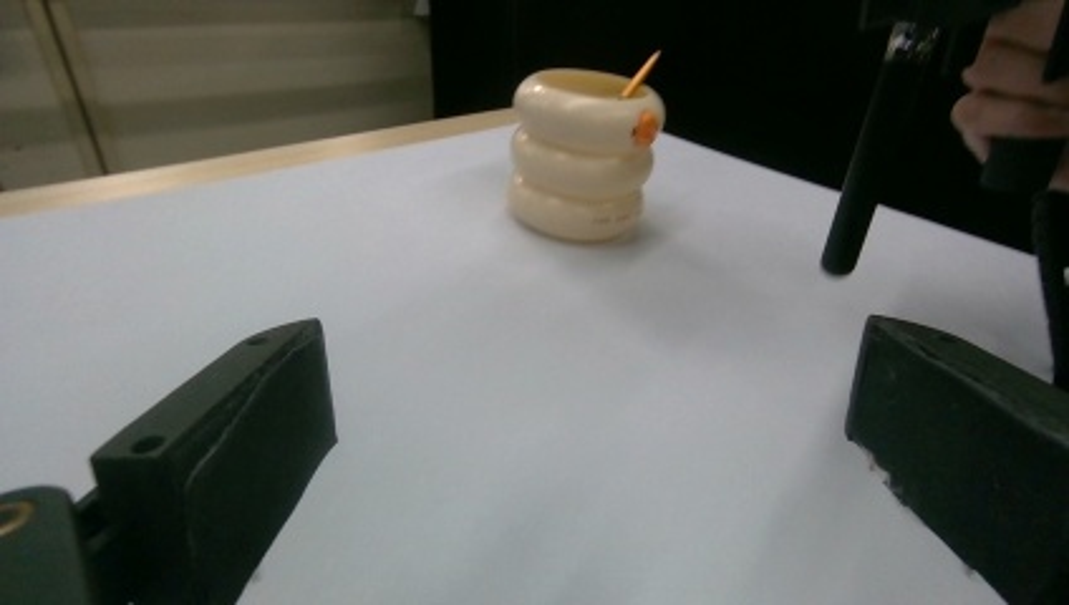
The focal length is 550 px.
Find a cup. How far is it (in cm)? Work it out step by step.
Location: (588, 132)
Edge pixels: (513, 150), (652, 160)
Apparent size = √((652 - 513)² + (160 - 150)²) = 139 px
Physical size ≈ 9.4 cm
Depth = focal length × physical size / apparent size = 550 × 9.4 / 139 = 37.2 cm
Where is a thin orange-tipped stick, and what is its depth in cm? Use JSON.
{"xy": [636, 81], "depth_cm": 37.7}
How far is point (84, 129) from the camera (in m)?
1.200
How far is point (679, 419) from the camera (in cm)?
25.5
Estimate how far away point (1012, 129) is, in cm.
22.1
